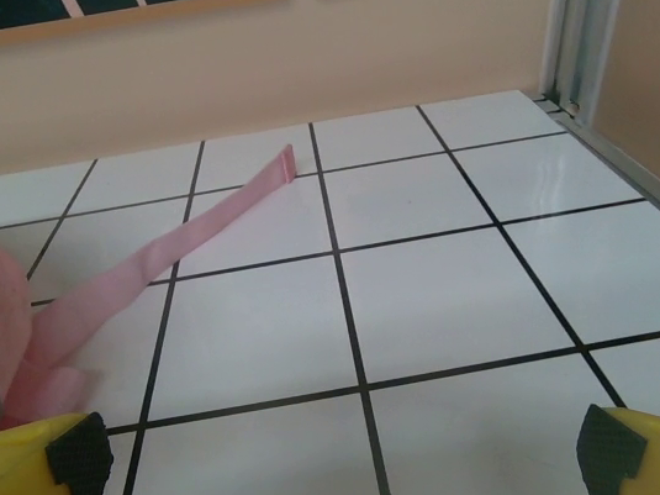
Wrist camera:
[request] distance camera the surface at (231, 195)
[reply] approximately 36.2 cm
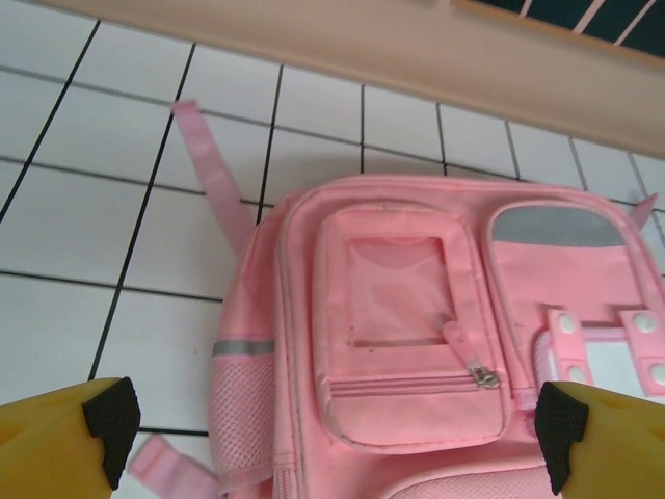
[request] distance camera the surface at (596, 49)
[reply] approximately 48.2 cm
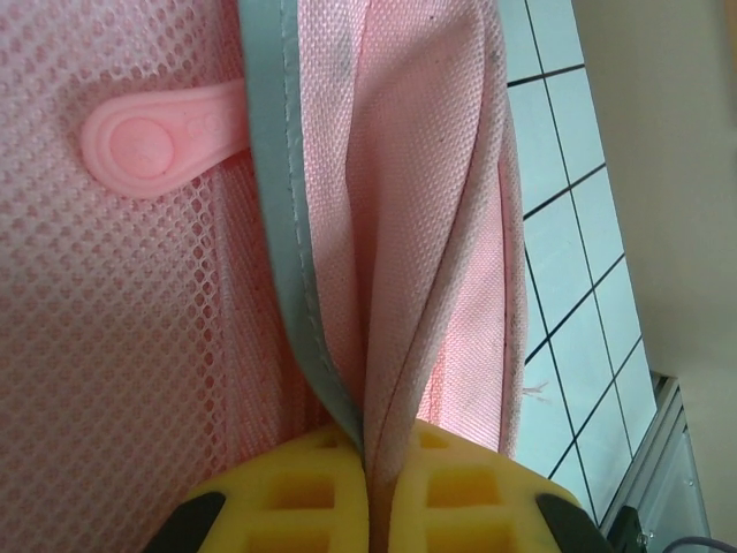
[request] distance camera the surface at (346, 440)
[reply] approximately 8.0 cm
